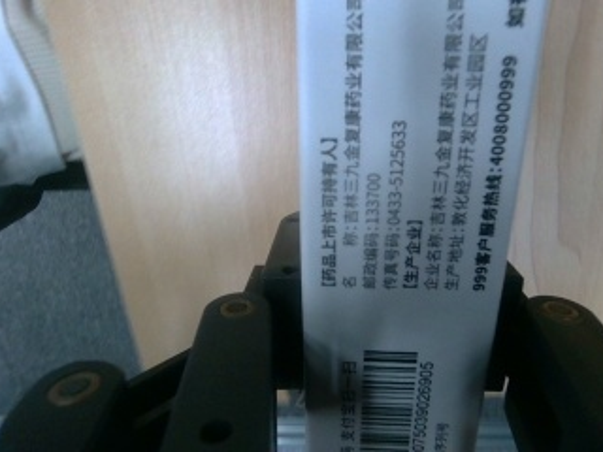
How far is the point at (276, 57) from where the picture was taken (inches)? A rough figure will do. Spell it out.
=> Seven inches
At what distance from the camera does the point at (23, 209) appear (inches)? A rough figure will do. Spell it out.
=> Eighteen inches
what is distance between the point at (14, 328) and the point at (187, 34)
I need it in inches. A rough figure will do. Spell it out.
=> Forty-three inches
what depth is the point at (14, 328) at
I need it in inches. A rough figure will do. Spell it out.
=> Forty inches
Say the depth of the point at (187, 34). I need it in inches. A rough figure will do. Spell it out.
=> Eight inches
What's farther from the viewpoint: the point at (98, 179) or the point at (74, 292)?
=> The point at (74, 292)
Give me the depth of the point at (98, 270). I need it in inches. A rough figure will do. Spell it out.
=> Thirty-seven inches
